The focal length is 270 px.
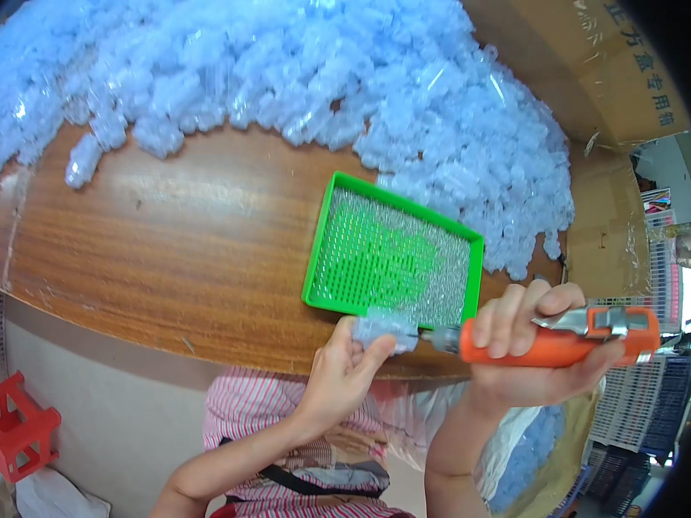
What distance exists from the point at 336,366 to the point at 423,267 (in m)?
0.18

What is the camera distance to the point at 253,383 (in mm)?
329

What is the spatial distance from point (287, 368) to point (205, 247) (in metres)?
0.17

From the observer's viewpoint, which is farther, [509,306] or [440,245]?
[440,245]

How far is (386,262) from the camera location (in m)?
0.33

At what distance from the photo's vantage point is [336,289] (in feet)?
0.98

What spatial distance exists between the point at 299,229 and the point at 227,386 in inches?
10.36

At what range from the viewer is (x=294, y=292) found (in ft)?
0.96

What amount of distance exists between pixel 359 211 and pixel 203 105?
23.4 centimetres

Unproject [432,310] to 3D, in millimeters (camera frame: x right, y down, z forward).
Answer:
(119, 68, 340)

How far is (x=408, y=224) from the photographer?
342 mm

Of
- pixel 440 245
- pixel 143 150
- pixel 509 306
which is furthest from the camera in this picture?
pixel 440 245

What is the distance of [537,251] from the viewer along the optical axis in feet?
1.63

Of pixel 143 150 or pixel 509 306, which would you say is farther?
pixel 143 150

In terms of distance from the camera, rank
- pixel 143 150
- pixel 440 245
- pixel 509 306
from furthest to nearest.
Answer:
pixel 440 245
pixel 143 150
pixel 509 306

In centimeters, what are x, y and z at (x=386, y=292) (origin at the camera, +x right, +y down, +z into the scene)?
(5.0, 4.0, 32.0)

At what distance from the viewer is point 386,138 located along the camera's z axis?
337 millimetres

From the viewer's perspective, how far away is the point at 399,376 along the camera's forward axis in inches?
12.93

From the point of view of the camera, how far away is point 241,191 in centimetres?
28.1

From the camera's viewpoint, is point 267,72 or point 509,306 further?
point 267,72

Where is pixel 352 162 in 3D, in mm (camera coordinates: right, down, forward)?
(11, -129, 337)

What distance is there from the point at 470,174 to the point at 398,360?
277mm

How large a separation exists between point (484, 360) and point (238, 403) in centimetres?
33.4
